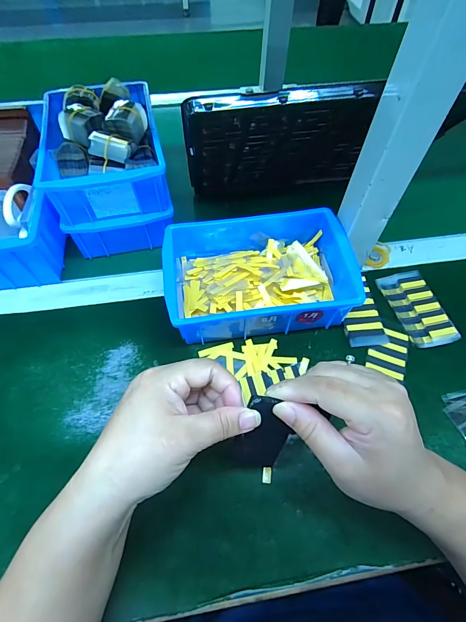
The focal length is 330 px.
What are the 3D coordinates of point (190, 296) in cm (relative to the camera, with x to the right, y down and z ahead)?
(-4.9, -1.7, 38.3)

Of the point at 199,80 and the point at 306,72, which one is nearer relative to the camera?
the point at 306,72

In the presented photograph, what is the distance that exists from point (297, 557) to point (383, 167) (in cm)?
34.2

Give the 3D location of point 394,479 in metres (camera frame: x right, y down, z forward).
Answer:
(0.090, 0.094, 0.184)

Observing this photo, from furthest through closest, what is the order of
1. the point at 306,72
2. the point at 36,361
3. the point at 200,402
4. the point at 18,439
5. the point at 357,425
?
1. the point at 306,72
2. the point at 36,361
3. the point at 18,439
4. the point at 200,402
5. the point at 357,425

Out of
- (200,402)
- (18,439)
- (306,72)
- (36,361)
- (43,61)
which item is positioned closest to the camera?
(200,402)

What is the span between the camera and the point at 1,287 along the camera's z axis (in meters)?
0.404

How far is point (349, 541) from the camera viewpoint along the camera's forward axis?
275 millimetres

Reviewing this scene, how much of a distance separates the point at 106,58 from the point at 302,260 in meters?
0.803

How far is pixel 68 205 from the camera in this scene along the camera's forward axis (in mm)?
360

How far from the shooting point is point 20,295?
400 millimetres

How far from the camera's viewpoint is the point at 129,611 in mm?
252

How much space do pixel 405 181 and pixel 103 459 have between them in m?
0.339

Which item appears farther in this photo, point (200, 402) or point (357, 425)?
point (200, 402)

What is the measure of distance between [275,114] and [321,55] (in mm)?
487

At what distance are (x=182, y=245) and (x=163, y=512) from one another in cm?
29.0

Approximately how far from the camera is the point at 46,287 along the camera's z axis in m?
0.407

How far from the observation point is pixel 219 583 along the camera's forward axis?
261mm

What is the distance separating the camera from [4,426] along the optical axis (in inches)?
12.63

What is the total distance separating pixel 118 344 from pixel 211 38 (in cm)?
82.8

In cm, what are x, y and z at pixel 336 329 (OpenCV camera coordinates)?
(12.0, 2.1, 38.2)

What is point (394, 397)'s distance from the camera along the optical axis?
19.1cm

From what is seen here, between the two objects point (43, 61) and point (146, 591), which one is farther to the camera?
point (43, 61)
